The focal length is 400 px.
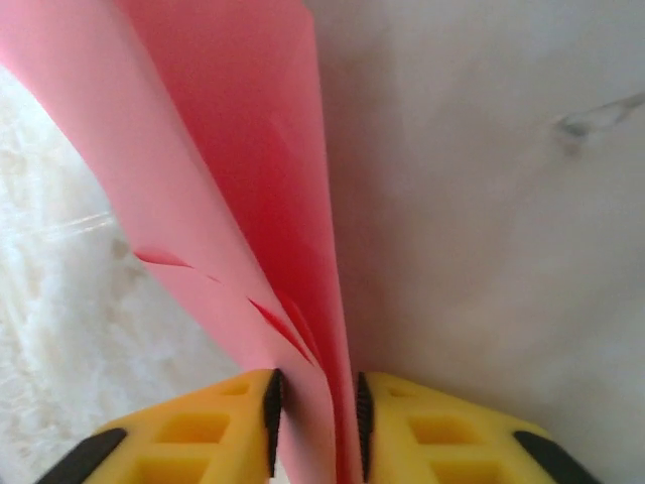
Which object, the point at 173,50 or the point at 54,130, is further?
the point at 54,130

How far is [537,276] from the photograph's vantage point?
0.07 metres

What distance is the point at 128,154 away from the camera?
11.6 centimetres

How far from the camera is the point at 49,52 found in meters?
0.12

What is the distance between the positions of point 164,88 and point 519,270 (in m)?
0.09

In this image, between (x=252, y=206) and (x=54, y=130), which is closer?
(x=252, y=206)

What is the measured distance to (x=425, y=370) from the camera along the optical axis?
0.09 meters

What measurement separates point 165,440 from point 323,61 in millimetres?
75

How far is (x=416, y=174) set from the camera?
0.07 m

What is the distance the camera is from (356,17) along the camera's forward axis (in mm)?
72

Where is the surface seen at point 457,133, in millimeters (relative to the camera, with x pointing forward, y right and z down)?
(68, 24, -19)

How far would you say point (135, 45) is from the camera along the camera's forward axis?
96 millimetres

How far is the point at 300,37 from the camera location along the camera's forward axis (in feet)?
0.25

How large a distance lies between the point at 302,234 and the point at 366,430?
0.04m

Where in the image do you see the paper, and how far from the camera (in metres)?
(232, 171), 0.093 metres

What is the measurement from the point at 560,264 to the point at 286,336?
5.6cm

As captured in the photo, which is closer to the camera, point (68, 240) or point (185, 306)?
point (185, 306)

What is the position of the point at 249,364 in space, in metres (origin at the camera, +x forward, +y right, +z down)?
(0.115, -0.019, 0.034)
